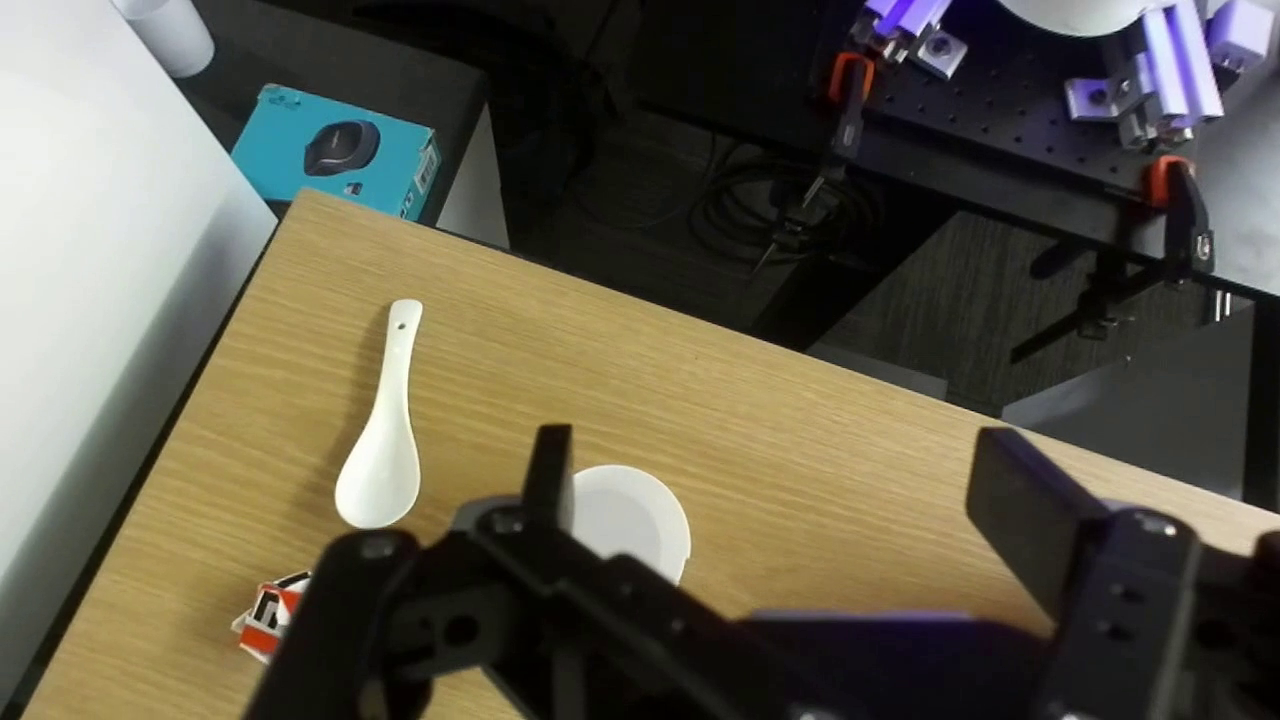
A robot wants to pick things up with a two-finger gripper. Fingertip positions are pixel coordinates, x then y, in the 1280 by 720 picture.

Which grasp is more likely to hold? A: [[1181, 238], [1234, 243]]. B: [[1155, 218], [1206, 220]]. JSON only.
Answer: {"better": "B", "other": "finger_hits_object"}

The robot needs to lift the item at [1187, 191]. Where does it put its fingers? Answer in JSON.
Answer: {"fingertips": [[1155, 203], [1217, 240]]}

